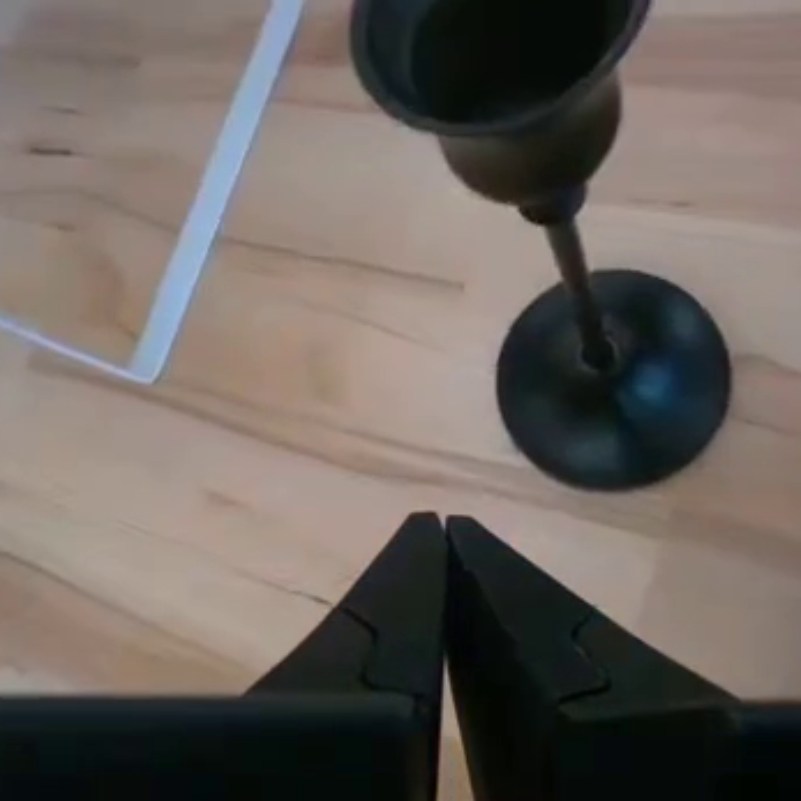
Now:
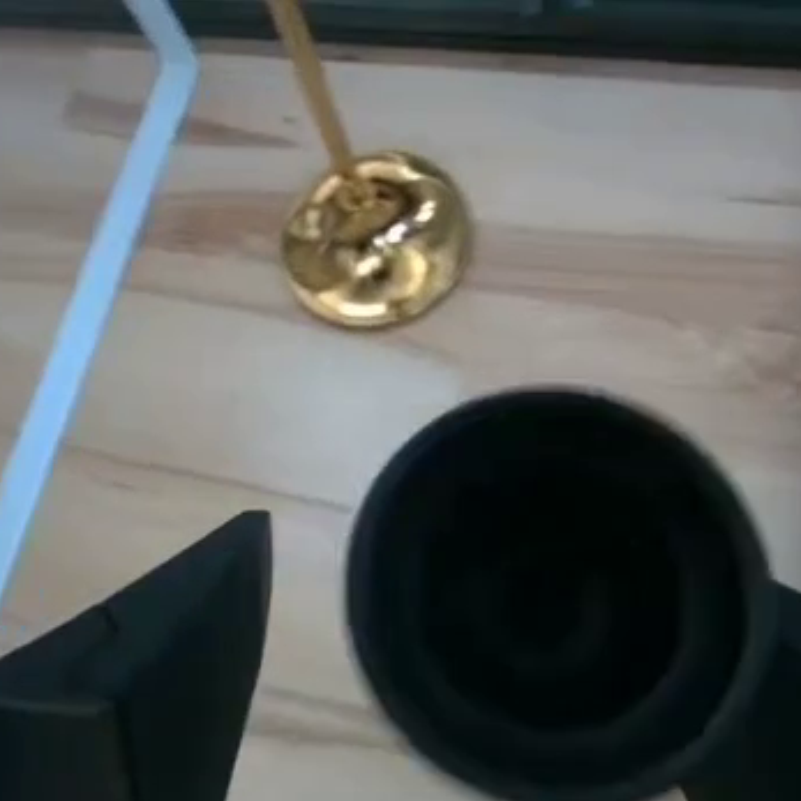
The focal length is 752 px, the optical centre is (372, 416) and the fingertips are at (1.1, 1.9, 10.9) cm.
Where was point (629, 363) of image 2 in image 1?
[750, 144]
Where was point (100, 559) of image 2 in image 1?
[246, 329]
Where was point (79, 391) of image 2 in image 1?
[234, 191]
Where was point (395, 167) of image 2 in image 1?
out of view
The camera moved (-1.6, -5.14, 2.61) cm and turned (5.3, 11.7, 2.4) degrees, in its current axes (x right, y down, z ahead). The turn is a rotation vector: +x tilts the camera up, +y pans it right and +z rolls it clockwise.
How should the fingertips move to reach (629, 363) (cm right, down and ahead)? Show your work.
Match in image 1: (750, 144)
Lens distortion: small
Without the rotation = (750, 144) rotated by (-5.3, -11.7, -2.4) degrees = (557, 226)
Parallax in y = 226 - 363 = -137 px
Pixels from centre = 226 - 416 = -190 px
Depth = (focal length * move down - pixels from centre * move ahead) / parallax = (752 * (-5.14) - (-190) * 2.61) / (-137) = (-3865.28 - (-495.9)) / (-137) = -3369.38 / (-137) = 24.6 cm
Right of the camera = (x - centre x) * depth / focal length = (629 - 372) * 24.6 / 752 = 8.4 cm
Down from the camera = (y - centre y) * depth / focal length = (363 - 416) * 24.6 / 752 = -1.7 cm
Offset = (right, down, depth) - fingertips = (8.4, -1.7, 24.6) - (1.1, 1.9, 10.9) = (7.3, -3.6, 13.7) cm
Between the fingers? no
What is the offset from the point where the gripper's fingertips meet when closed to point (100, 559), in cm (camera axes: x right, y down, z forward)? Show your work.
Match in image 1: (246, 329)
Lens distortion: small
Without the rotation = (246, 329) rotated by (-5.3, -11.7, -2.4) degrees = (79, 405)
Parallax in y = 405 - 559 = -154 px
Pixels from centre = 405 - 416 = -11 px
Depth = (focal length * move down - pixels from centre * move ahead) / parallax = (752 * (-5.14) - (-11) * 2.61) / (-154) = (-3865.28 - (-28.71)) / (-154) = -3836.57 / (-154) = 24.9 cm
Right of the camera = (x - centre x) * depth / focal length = (100 - 372) * 24.9 / 752 = -9.0 cm
Down from the camera = (y - centre y) * depth / focal length = (559 - 416) * 24.9 / 752 = 4.7 cm
Offset = (right, down, depth) - fingertips = (-9.0, 4.7, 24.9) - (1.1, 1.9, 10.9) = (-10.1, 2.8, 14.0) cm
Between the fingers? no
